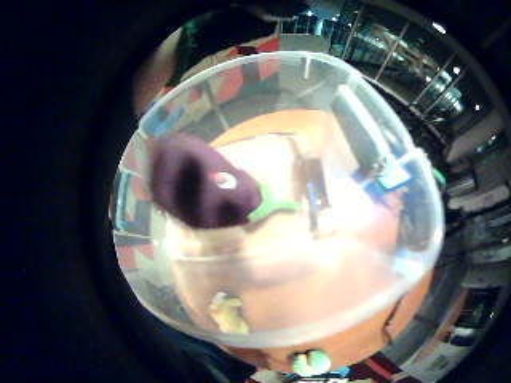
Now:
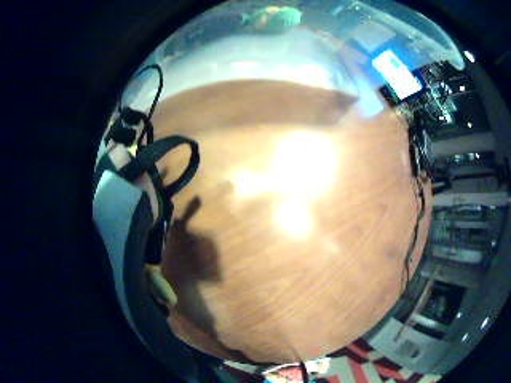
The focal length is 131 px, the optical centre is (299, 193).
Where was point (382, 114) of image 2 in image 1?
[364, 228]
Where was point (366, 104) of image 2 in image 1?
[343, 233]
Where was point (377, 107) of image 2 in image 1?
[359, 224]
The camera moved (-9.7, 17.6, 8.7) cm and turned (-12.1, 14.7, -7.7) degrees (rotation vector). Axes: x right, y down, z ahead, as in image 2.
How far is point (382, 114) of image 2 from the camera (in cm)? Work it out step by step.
In image 1: (364, 228)
Lens distortion: too large to triangulate
Depth by eye ≈ 18.1 cm
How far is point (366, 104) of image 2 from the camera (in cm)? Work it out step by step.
In image 1: (343, 233)
Lens distortion: too large to triangulate
Depth by eye ≈ 16.4 cm
